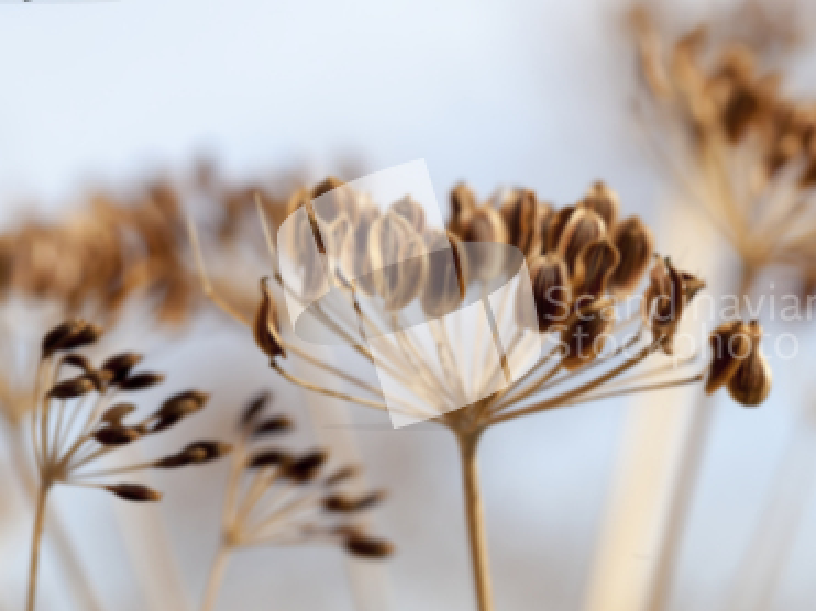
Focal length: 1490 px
The vector from the dark brown seed at column 630, row 253 to the dill flower head at column 469, row 269 has a length of 0.4 inches.
Looking through the camera, the dark brown seed at column 630, row 253 is about 3.4 inches away.
In the real world, the longest dimension of the dill flower head at column 469, row 269 is about 1.1 inches.
